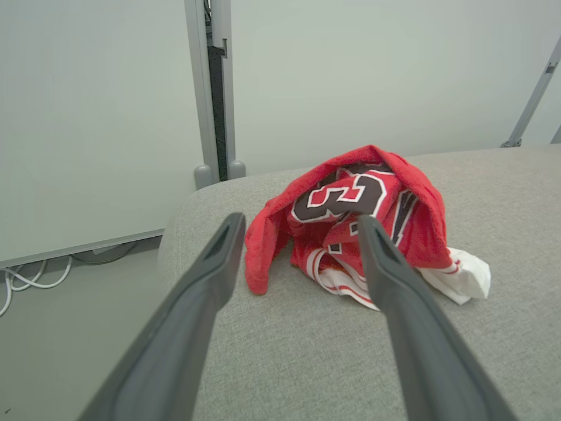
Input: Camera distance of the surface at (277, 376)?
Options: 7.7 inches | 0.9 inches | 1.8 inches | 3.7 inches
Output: 7.7 inches
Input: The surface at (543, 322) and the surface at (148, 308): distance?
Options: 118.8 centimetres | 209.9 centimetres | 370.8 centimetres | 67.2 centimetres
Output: 67.2 centimetres
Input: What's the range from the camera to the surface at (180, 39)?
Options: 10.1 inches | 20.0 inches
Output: 20.0 inches
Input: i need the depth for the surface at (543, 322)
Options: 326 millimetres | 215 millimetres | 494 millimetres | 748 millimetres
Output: 215 millimetres
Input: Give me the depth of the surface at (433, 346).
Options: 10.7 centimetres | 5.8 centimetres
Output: 5.8 centimetres
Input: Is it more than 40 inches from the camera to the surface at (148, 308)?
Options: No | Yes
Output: No
